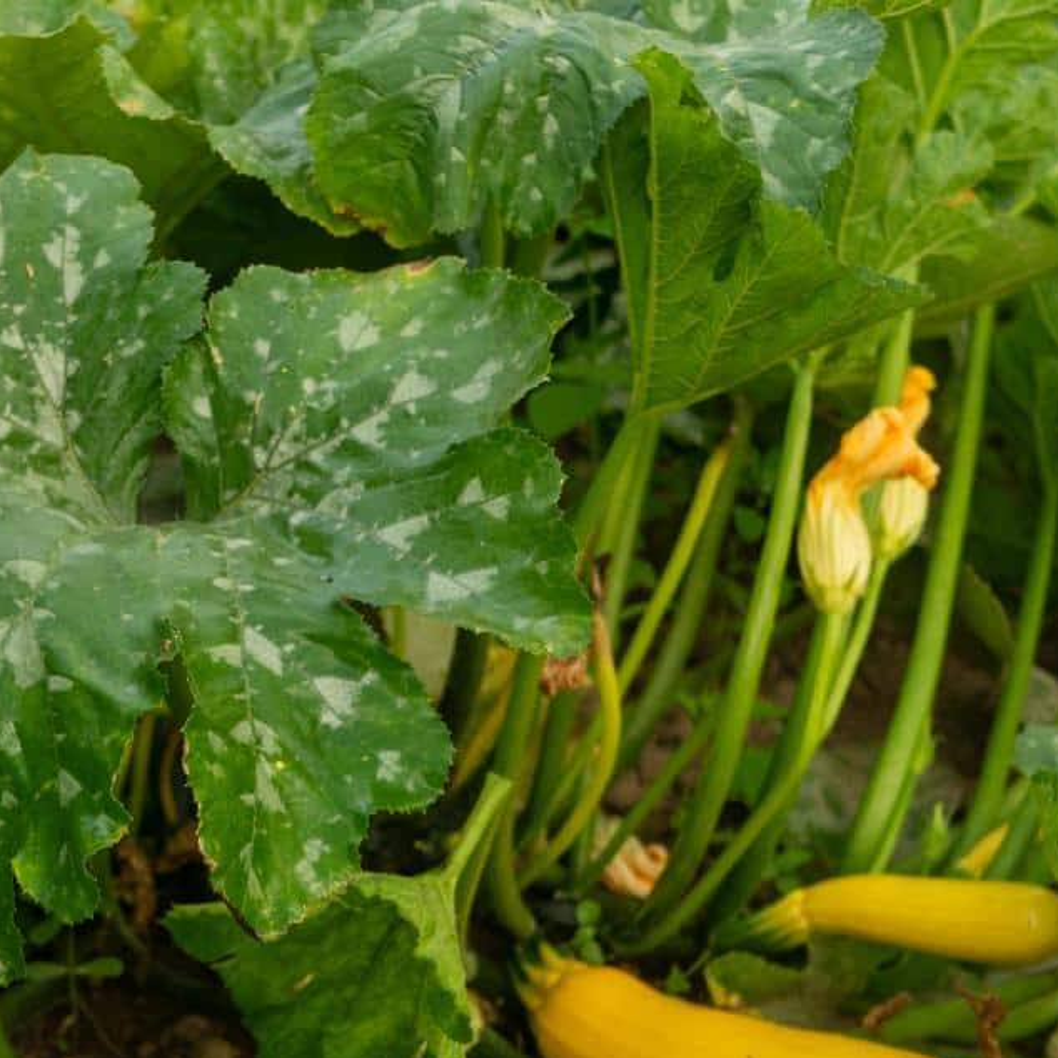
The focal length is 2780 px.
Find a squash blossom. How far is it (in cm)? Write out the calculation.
Location: (850, 481)
Opposite edges: (815, 604), (925, 369)
Size in the image = sqrt((925 - 815)^2 + (604 - 369)^2) = 259 px
Actual size ≈ 7.9 cm
Distance from the camera = focal length * actual size / size in the image = 2780 * 7.9 / 259 = 84.8 cm
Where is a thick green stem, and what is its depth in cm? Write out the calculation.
Location: (928, 619)
Opposite edges: (871, 868), (995, 307)
Size in the image = sqrt((995 - 871)^2 + (868 - 307)^2) = 575 px
Actual size ≈ 18.9 cm
Distance from the camera = focal length * actual size / size in the image = 2780 * 18.9 / 575 = 91.4 cm
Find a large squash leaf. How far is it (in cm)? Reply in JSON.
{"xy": [109, 598], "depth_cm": 68.2}
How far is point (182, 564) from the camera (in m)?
0.69
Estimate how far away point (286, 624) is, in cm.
67.9
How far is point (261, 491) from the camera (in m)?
0.71
